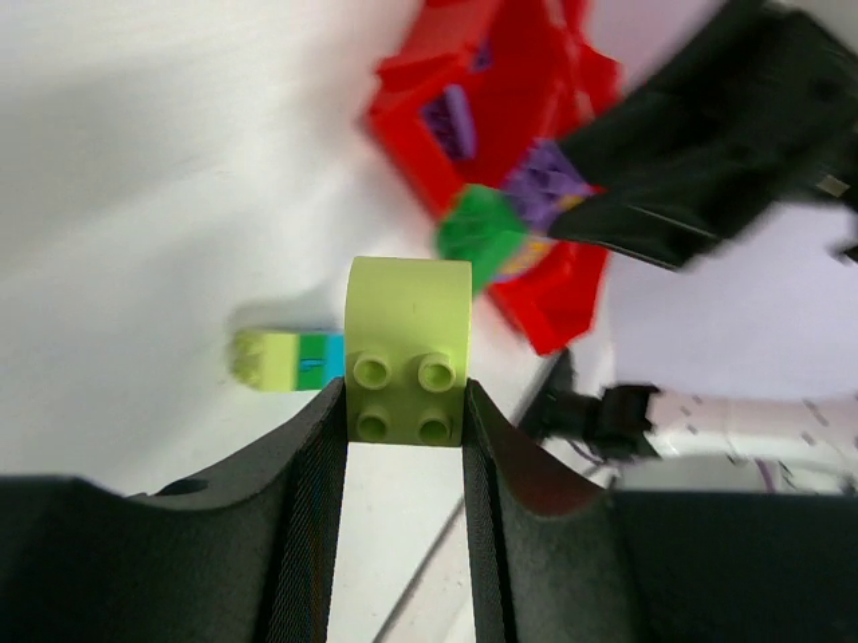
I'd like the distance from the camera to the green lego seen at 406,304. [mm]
131 millimeters or so.
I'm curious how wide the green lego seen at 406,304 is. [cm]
I'd estimate 3.1 centimeters.
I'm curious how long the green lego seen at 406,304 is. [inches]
It's about 1.9 inches long.
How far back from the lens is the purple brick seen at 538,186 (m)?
0.227 meters.
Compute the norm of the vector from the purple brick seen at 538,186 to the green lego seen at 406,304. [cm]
Around 12.2 centimeters.
